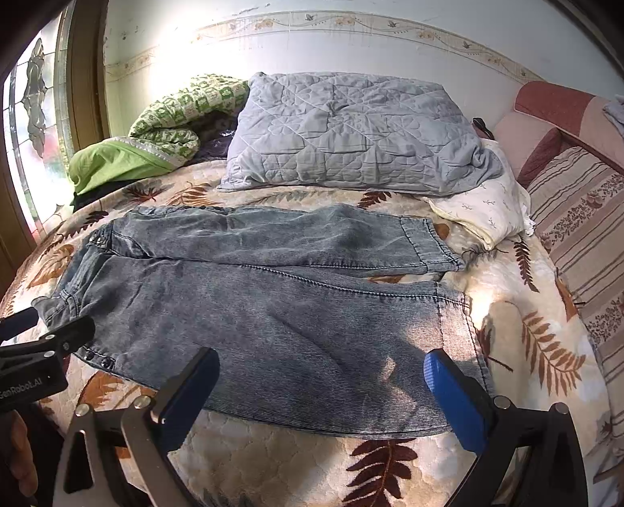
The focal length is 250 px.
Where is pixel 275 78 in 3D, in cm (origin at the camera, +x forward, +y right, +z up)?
(56.6, -10.5, 49.3)

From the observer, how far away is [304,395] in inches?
7.52

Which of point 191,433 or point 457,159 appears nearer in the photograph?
point 191,433

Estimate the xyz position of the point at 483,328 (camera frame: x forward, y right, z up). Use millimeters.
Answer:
(256, 224, -93)

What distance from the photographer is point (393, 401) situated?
18.4 centimetres

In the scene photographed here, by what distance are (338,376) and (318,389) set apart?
0.074ft

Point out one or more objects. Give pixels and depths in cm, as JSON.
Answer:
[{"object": "grey quilted pillow", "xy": [347, 133], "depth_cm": 48.3}]

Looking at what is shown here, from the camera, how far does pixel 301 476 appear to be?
0.14 meters

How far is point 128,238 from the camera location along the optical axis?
0.32 m

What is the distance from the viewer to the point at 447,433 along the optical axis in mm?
155

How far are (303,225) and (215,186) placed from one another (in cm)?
30.9

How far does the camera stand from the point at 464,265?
320 mm

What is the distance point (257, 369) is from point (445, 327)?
0.670 feet

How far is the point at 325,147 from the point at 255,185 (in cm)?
18.5

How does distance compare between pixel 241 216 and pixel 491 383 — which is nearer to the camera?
pixel 491 383

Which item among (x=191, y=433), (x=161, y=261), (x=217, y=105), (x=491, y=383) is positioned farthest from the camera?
(x=217, y=105)

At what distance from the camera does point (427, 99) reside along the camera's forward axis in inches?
19.88

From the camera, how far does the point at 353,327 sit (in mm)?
256
